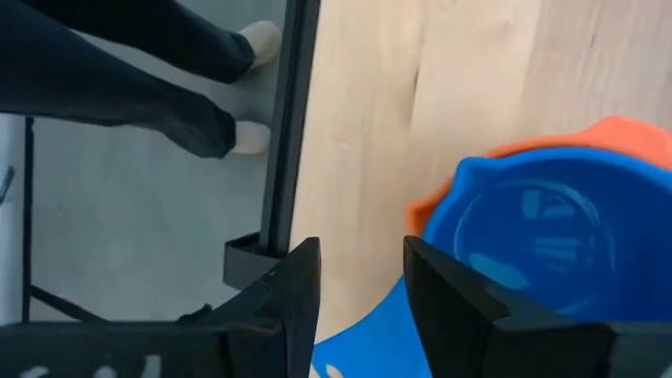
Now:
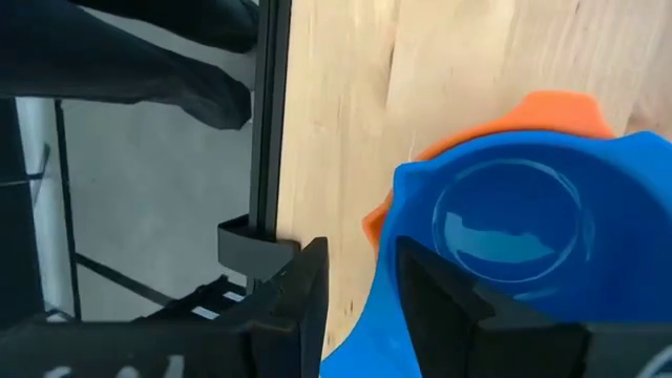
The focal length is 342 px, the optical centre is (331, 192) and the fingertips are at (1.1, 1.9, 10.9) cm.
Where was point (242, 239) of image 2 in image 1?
[252, 257]
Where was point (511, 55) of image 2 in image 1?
[532, 80]
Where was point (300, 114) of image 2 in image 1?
[321, 128]
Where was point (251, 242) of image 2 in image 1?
[262, 260]
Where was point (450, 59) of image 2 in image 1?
[476, 82]
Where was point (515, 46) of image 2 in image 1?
[535, 72]
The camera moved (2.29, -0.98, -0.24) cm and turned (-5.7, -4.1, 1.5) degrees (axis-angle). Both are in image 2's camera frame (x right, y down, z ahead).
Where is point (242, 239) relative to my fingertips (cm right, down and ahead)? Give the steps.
Same point in image 1: (252, 257)
Lens distortion: small
With the camera's turn undone = (252, 257) rotated by (5.7, 4.1, -1.5) degrees = (280, 223)
Disparity in x = 280 - 242 = 38 px
Pixels from centre = 280 - 331 = -51 px
Depth = (focal length · move right - pixels from centre · move ahead) / disparity = (342 · 2.29 - (-51) · (-0.24)) / 38 = (783.18 - 12.24) / 38 = 770.94 / 38 = 20.3 cm
Right of the camera = (x - centre x) · depth / focal length = (242 - 331) · 20.3 / 342 = -5.3 cm
Down from the camera = (y - centre y) · depth / focal length = (239 - 192) · 20.3 / 342 = 2.8 cm
From the fingertips = (right, down, depth) - fingertips = (-5.3, 2.8, 20.3) - (1.1, 1.9, 10.9) = (-6.4, 0.9, 9.4) cm
Between the fingers? no
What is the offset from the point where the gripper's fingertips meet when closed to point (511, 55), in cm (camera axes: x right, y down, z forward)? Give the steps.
Same point in image 1: (532, 80)
Lens distortion: small
With the camera's turn undone = (532, 80) rotated by (5.7, 4.1, -1.5) degrees = (572, 28)
Disparity in x = 572 - 511 = 61 px
Pixels from centre = 572 - 331 = 241 px
Depth = (focal length · move right - pixels from centre · move ahead) / disparity = (342 · 2.29 - 241 · (-0.24)) / 61 = (783.18 - (-57.84)) / 61 = 841.02 / 61 = 13.8 cm
Right of the camera ≈ 7.4 cm
Down from the camera ≈ -5.6 cm
From the fingertips = (right, down, depth) - fingertips = (7.4, -5.6, 13.8) - (1.1, 1.9, 10.9) = (6.3, -7.5, 2.9) cm
Between the fingers? no
